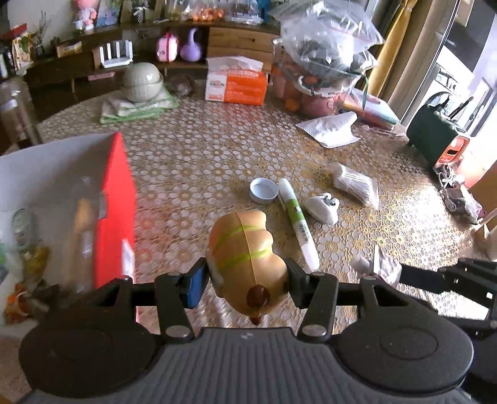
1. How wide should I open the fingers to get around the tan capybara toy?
0.039 m
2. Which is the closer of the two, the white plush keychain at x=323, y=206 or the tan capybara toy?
the tan capybara toy
